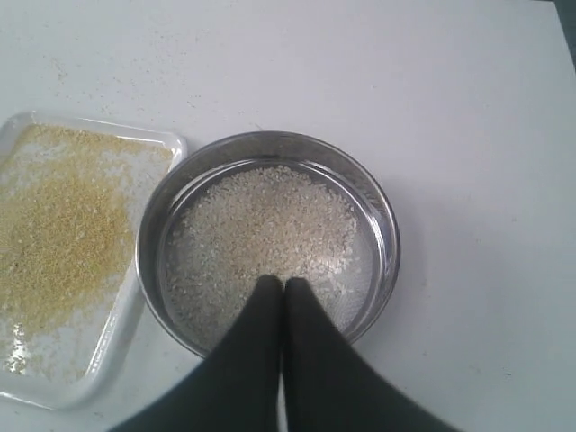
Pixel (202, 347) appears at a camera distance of 324 mm.
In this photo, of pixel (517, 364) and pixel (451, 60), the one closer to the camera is pixel (517, 364).
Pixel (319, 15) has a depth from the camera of 579 mm.
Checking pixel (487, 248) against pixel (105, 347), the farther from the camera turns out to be pixel (487, 248).
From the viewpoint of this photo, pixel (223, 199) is 420 mm away.
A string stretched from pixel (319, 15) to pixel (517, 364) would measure 453 mm.
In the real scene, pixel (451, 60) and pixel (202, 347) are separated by 430 mm, point to point.
